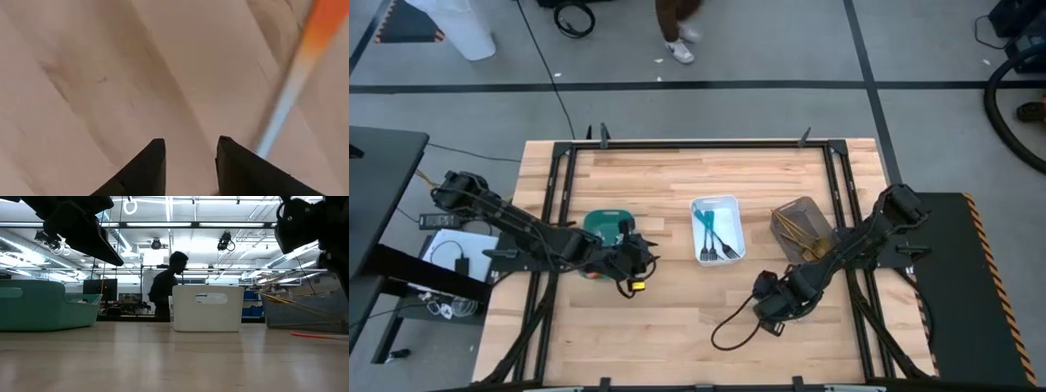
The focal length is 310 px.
Question: whats the distance to the orange-handled fork at column 309, row 47 from the gripper fingers
Report lengths in cm. Reply in plain English.
Answer: Roughly 6.6 cm.

